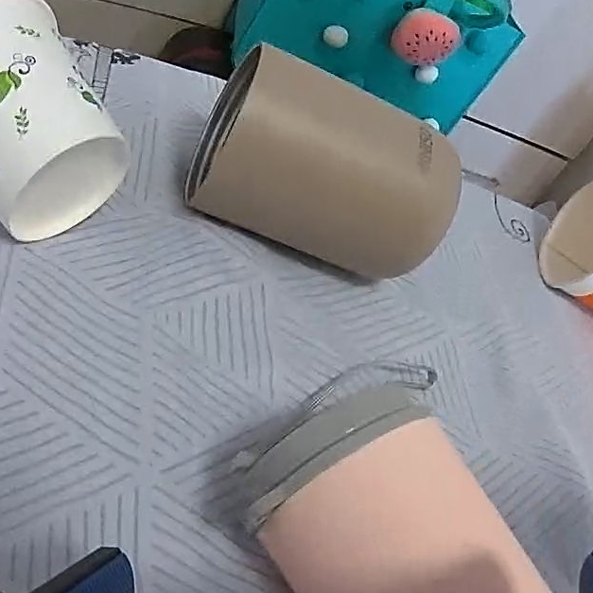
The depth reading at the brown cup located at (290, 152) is 252 mm.
